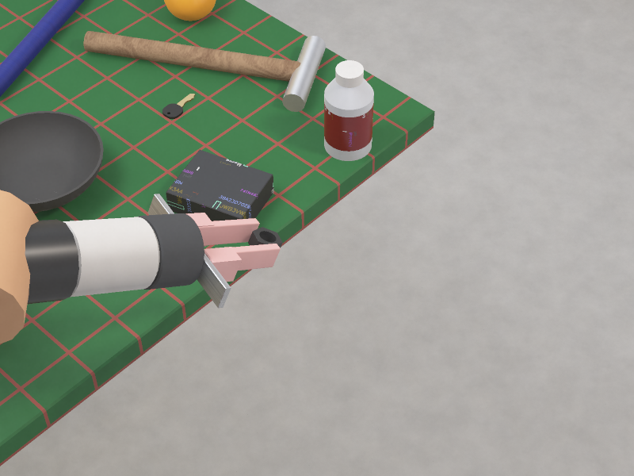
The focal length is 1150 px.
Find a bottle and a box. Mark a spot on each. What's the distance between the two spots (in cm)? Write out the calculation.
Bottle: at (348, 113), depth ~ 123.3 cm
Box: at (219, 189), depth ~ 121.7 cm
Difference across the image ~ 15.9 cm
Depth difference = 123.3 - 121.7 = 1.6 cm
Total distance = sqrt(difference across the image**2 + depth difference**2) = sqrt(15.9**2 + 1.6**2) = 16.0 cm
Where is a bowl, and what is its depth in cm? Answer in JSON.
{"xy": [48, 158], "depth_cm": 128.5}
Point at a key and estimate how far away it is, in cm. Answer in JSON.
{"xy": [177, 108], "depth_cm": 134.2}
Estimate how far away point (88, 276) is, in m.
0.911
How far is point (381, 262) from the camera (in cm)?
242.7
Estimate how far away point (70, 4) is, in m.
1.448
